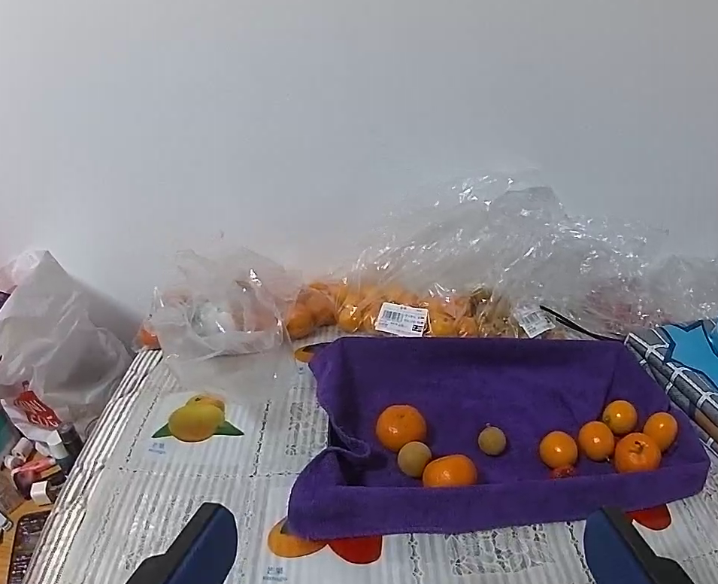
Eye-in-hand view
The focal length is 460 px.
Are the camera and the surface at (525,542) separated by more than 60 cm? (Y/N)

N

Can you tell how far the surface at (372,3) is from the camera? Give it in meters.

0.494 m

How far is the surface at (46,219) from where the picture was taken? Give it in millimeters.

587 mm

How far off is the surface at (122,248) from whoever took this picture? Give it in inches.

24.1 in

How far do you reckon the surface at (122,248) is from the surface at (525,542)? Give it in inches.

24.5 in

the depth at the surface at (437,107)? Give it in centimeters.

54.8 cm

